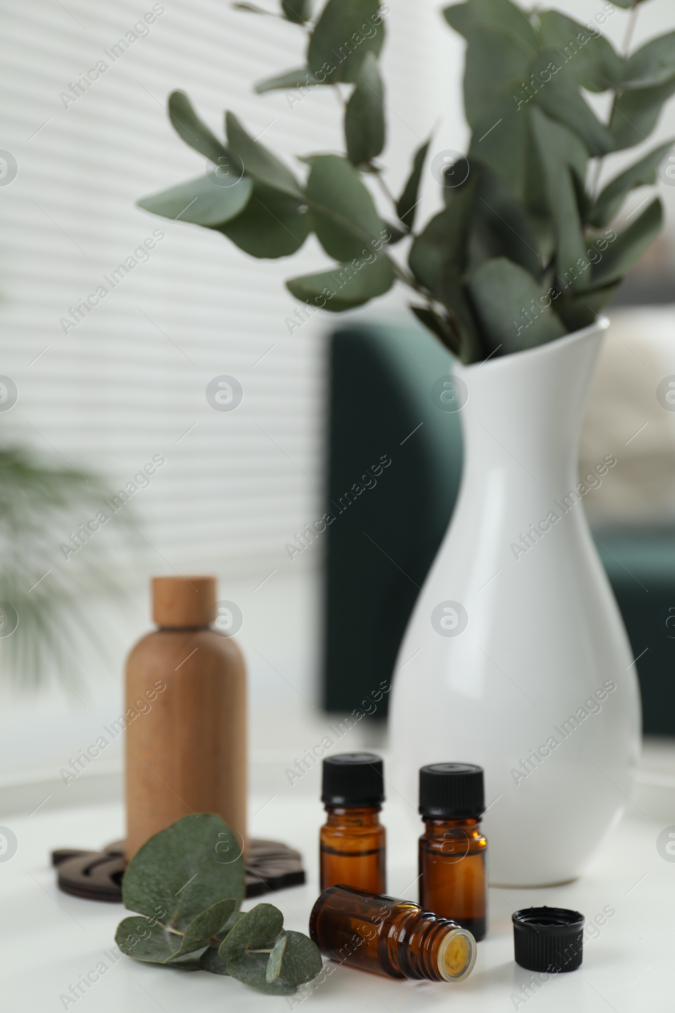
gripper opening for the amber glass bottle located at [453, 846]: 2.4 cm
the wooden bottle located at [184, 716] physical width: 4.8 cm
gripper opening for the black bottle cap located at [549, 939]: 2.2 cm
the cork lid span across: 2.5 cm
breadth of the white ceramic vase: 8.6 cm
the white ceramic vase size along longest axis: 21.2 cm
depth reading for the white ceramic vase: 63.4 cm
